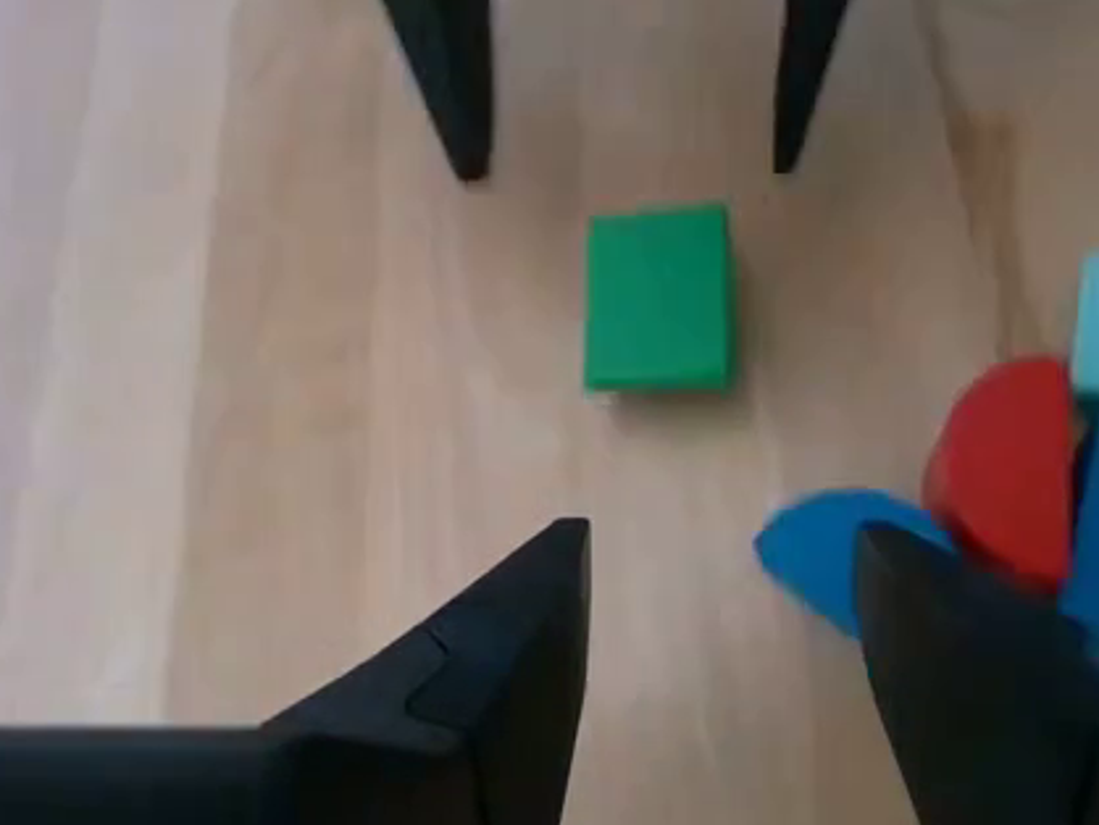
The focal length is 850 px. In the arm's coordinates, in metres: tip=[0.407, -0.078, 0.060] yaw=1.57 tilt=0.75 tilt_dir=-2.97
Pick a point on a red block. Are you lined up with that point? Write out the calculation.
Red block: pixel (995, 479)
Where the gripper would land if it went straight down: (747, 639)
Offset right in the picture ≈ 0.043 m
Offset up in the picture ≈ 0.020 m
Picture right, in the arm's axes = (cos(yaw), sin(yaw)) = (cos(1.57), sin(1.57)) = (0.001, 1.000)
Picture up, in the arm's axes = (-sin(yaw), cos(yaw)) = (-1.000, 0.001)
Move = offset right · picture right + offset up · picture up = 0.043 · (0.001, 1.000) + 0.020 · (-1.000, 0.001) = (-0.020, 0.043) m
Target = tip + move = (0.407, -0.078) + (-0.020, 0.043) = (0.387, -0.035) m
Length of the move = √((-0.020)² + 0.043²) = 0.047 m
Lined up (within 0.02 m)? 0.047 ≥ 0.02, so no
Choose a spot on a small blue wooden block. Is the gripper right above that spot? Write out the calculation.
Small blue wooden block: pixel (803, 545)
Where the gripper would land if it went straight down: (747, 639)
Offset right in the picture ≈ 0.012 m
Offset up in the picture ≈ 0.011 m
Picture right, in the arm's axes = (cos(yaw), sin(yaw)) = (cos(1.57), sin(1.57)) = (0.001, 1.000)
Picture up, in the arm's axes = (-sin(yaw), cos(yaw)) = (-1.000, 0.001)
Move = offset right · picture right + offset up · picture up = 0.012 · (0.001, 1.000) + 0.011 · (-1.000, 0.001) = (-0.011, 0.012) m
Target = tip + move = (0.407, -0.078) + (-0.011, 0.012) = (0.396, -0.066) m
Length of the move = √((-0.011)² + 0.012²) = 0.016 m
Lined up (within 0.02 m)? 0.016 < 0.02, so yes
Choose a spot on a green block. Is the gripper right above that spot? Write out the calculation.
Green block: pixel (655, 274)
Where the gripper would land if it went straight down: (747, 639)
Offset right in the picture ≈ -0.013 m
Offset up in the picture ≈ 0.069 m
Picture right, in the arm's axes = (cos(yaw), sin(yaw)) = (cos(1.57), sin(1.57)) = (0.001, 1.000)
Picture up, in the arm's axes = (-sin(yaw), cos(yaw)) = (-1.000, 0.001)
Move = offset right · picture right + offset up · picture up = -0.013 · (0.001, 1.000) + 0.069 · (-1.000, 0.001) = (-0.069, -0.013) m
Target = tip + move = (0.407, -0.078) + (-0.069, -0.013) = (0.338, -0.091) m
Length of the move = √((-0.069)² + (-0.013)²) = 0.070 m
Lined up (within 0.02 m)? 0.070 ≥ 0.02, so no
